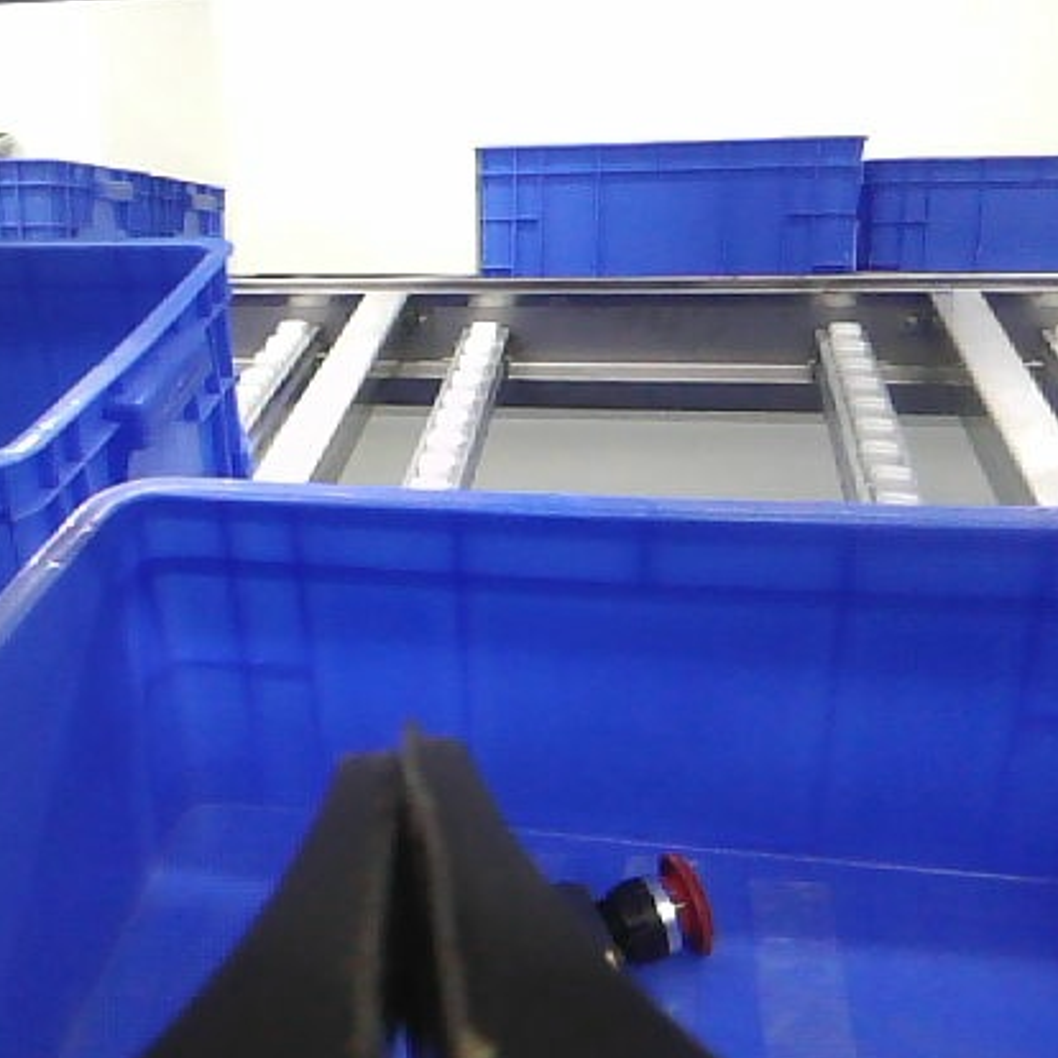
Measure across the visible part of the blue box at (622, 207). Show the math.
True span: about 36.6 cm
Edges: (482, 210), (858, 204)
Span in the image = sqrt((858 - 482)^2 + (210 - 204)^2) = 376 px
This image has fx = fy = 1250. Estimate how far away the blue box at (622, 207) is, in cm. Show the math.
Distance = focal length * true span / span in the image = 1250 * 36.6 / 376 = 121.7 cm
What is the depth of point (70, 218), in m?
1.519
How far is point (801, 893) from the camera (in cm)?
47.4
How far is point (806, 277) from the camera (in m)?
1.000
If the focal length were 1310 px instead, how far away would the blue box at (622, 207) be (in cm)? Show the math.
Distance = focal length * true span / span in the image = 1310 * 36.6 / 376 = 127.5 cm
